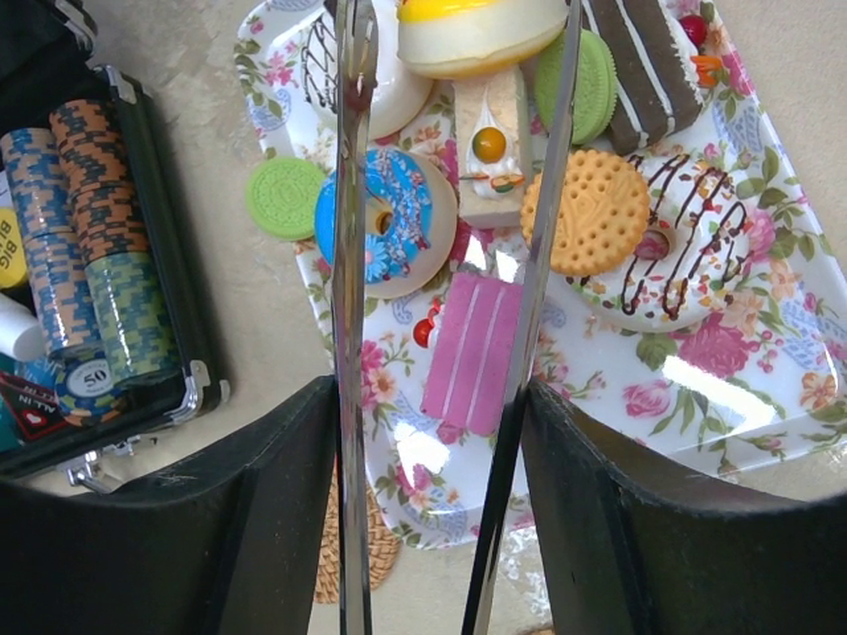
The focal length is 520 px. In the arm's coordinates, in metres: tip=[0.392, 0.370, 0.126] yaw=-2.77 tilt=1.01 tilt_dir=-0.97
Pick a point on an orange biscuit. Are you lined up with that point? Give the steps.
Orange biscuit: at (604, 211)
Spot straight below the gripper: (491, 383)
Offset right in the picture ≈ 0.048 m
Offset up in the picture ≈ 0.063 m
Picture right, in the arm's axes = (cos(yaw), sin(yaw)) = (cos(-2.77), sin(-2.77)) = (-0.932, -0.363)
Picture up, in the arm's axes = (-sin(yaw), cos(yaw)) = (0.363, -0.932)
Move = offset right × picture right + offset up × picture up = 0.048 × (-0.932, -0.363) + 0.063 × (0.363, -0.932) = (-0.022, -0.076) m
New position = tip + move = (0.392, 0.370) + (-0.022, -0.076) = (0.370, 0.294) m
Distance to move = √((-0.022)² + (-0.076)²) = 0.079 m
Lined up (within 0.02 m)? 0.079 ≥ 0.02, so no
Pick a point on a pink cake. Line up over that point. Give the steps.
Pink cake: at (466, 382)
Spot straight below the gripper: (491, 383)
Offset right in the picture ≈ -0.011 m
Offset up in the picture ≈ 0.000 m
Picture right, in the arm's axes = (cos(yaw), sin(yaw)) = (cos(-2.77), sin(-2.77)) = (-0.932, -0.363)
Picture up, in the arm's axes = (-sin(yaw), cos(yaw)) = (0.363, -0.932)
Move = offset right × picture right + offset up × picture up = -0.011 × (-0.932, -0.363) + 0.000 × (0.363, -0.932) = (0.010, 0.004) m
New position = tip + move = (0.392, 0.370) + (0.010, 0.004) = (0.402, 0.374) m
Distance to move = √(0.010² + 0.004²) = 0.011 m
Lined up to begin with (within 0.02 m)? 0.011 < 0.02, so yes
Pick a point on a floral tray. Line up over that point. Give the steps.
Floral tray: at (739, 390)
Spot straight below the gripper: (491, 383)
Offset right in the picture ≈ 0.096 m
Offset up in the picture ≈ -0.003 m
Picture right, in the arm's axes = (cos(yaw), sin(yaw)) = (cos(-2.77), sin(-2.77)) = (-0.932, -0.363)
Picture up, in the arm's axes = (-sin(yaw), cos(yaw)) = (0.363, -0.932)
Move = offset right × picture right + offset up × picture up = 0.096 × (-0.932, -0.363) + (-0.003) × (0.363, -0.932) = (-0.091, -0.032) m
New position = tip + move = (0.392, 0.370) + (-0.091, -0.032) = (0.301, 0.338) m
Distance to move = √((-0.091)² + (-0.032)²) = 0.096 m
Lined up to begin with (within 0.02 m)? 0.096 ≥ 0.02, so no
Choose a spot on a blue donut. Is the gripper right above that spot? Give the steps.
Blue donut: at (399, 188)
Spot straight below the gripper: (491, 383)
Offset right in the picture ≈ -0.037 m
Offset up in the picture ≈ 0.084 m
Picture right, in the arm's axes = (cos(yaw), sin(yaw)) = (cos(-2.77), sin(-2.77)) = (-0.932, -0.363)
Picture up, in the arm's axes = (-sin(yaw), cos(yaw)) = (0.363, -0.932)
Move = offset right × picture right + offset up × picture up = -0.037 × (-0.932, -0.363) + 0.084 × (0.363, -0.932) = (0.065, -0.065) m
New position = tip + move = (0.392, 0.370) + (0.065, -0.065) = (0.457, 0.305) m
Distance to move = √(0.065² + (-0.065)²) = 0.092 m
Lined up (within 0.02 m)? 0.092 ≥ 0.02, so no
